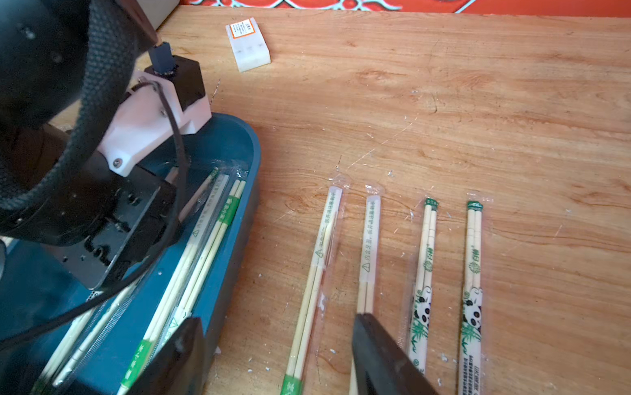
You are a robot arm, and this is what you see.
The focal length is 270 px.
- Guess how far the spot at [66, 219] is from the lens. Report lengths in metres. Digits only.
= 0.138
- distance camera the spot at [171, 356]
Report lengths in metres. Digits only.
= 0.072
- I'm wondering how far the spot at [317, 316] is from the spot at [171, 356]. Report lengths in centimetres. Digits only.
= 15.7
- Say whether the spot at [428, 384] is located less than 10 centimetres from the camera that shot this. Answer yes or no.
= Yes
